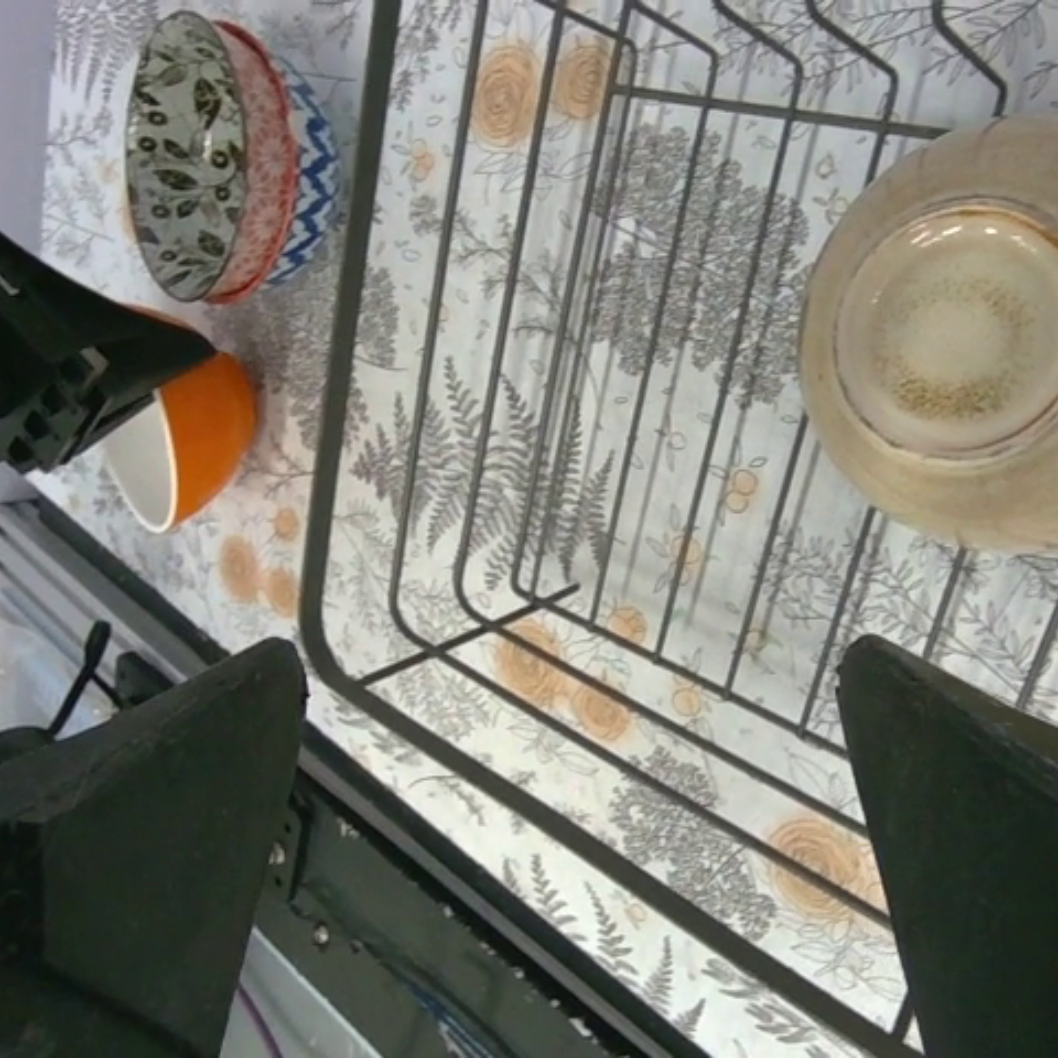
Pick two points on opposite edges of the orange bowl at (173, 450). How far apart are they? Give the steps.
Real span ~ 9.6 cm
Opposite edges: (124, 500), (250, 385)
Span in the image = sqrt((250 - 124)**2 + (500 - 385)**2) = 171 px
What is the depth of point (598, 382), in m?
0.38
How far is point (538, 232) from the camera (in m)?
0.39
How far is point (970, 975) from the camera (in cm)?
10.0
